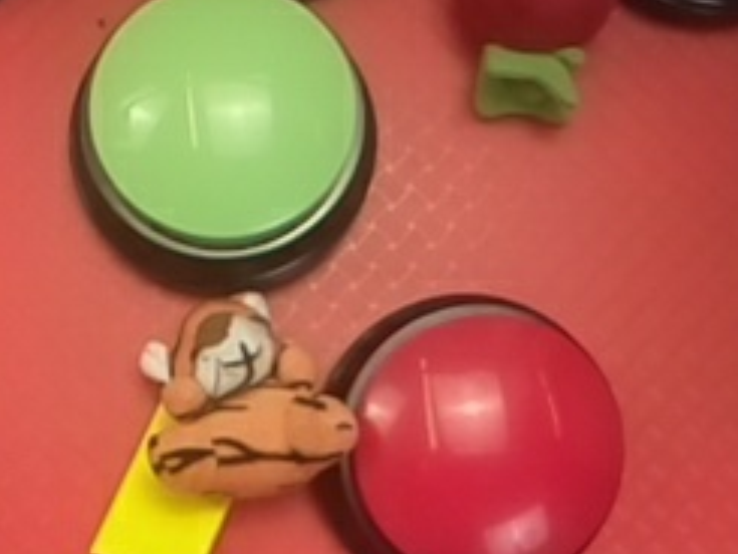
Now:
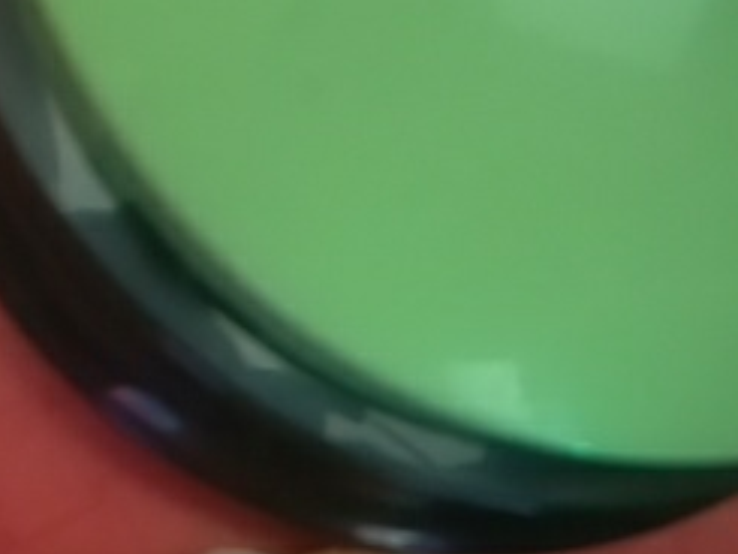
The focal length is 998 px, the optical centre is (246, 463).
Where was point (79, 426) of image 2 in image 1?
[165, 294]
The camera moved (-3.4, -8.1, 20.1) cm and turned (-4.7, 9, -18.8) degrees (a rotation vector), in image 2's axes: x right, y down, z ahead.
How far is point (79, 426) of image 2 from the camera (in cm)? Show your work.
In image 1: (165, 294)
Lens distortion: small
Corrected for the turn = (165, 294) rotated by (4.7, -9, 18.8) degrees = (79, 161)
Shift in y = 161 - 426 = -265 px
Pixels from centre = 161 - 463 = -302 px
Depth = (focal length * move down - pixels from centre * move ahead) / shift = (998 * (-8.1) - (-302) * 20.1) / (-265) = (-8083.8 - (-6070.2)) / (-265) = -2013.6 / (-265) = 7.6 cm
